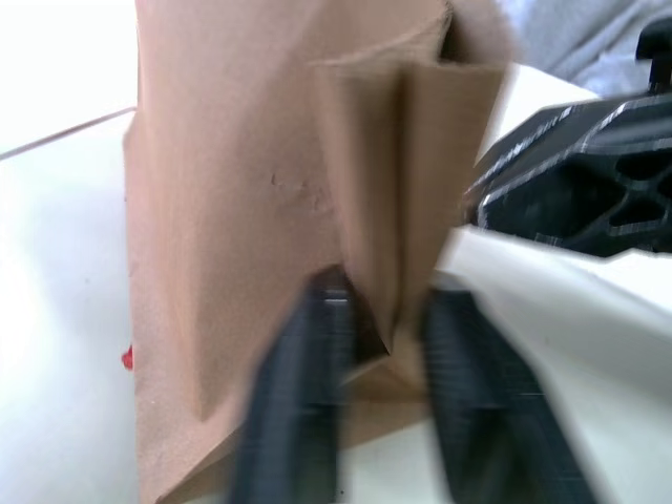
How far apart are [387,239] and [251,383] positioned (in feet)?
0.108

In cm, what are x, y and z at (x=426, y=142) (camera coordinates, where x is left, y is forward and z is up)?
(-1.4, 6.5, 1.7)

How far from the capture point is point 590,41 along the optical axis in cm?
59.9

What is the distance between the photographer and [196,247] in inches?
4.19

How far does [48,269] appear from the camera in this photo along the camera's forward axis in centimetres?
16.4

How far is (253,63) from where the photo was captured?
9.6 cm

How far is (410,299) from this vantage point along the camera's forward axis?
8.0 cm

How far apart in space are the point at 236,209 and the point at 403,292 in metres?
0.046

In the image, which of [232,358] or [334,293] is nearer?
[334,293]

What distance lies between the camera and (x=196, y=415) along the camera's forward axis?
109 mm

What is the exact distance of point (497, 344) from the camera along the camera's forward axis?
7.0 centimetres

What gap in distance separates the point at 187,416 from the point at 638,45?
153 mm

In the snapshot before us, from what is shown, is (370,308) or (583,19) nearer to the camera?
(370,308)

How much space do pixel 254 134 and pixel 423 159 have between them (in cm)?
4.6

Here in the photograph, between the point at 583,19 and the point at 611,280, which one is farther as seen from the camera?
the point at 583,19

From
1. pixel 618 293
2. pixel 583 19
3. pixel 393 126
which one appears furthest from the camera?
pixel 583 19

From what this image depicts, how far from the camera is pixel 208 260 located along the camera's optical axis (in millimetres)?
104

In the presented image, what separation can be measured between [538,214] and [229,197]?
6.8 cm

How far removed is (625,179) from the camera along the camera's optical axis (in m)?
0.084

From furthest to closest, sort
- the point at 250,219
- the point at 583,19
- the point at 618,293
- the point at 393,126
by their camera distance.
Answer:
the point at 583,19, the point at 618,293, the point at 250,219, the point at 393,126

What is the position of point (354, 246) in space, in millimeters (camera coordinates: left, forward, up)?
(-3, 76, 1)

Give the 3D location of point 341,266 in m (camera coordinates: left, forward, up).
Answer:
(-0.001, 0.084, -0.003)

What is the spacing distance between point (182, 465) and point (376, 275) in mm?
75
